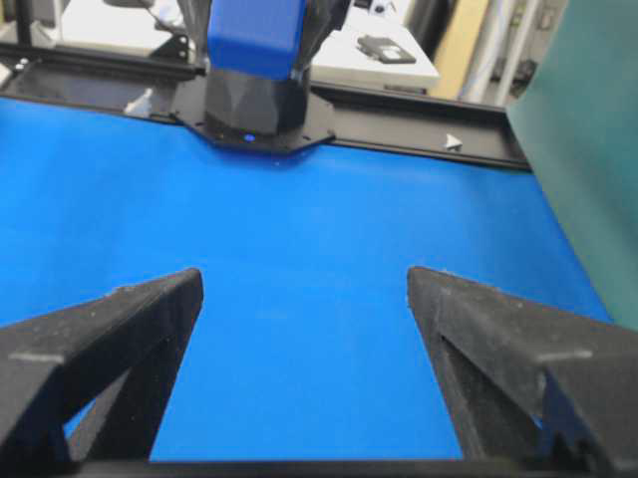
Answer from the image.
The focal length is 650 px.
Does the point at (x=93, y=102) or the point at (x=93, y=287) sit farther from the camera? point at (x=93, y=102)
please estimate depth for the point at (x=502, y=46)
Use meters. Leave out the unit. 2.119
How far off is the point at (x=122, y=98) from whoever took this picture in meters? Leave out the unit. 0.793
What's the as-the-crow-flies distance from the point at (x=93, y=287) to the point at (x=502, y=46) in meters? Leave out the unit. 1.916
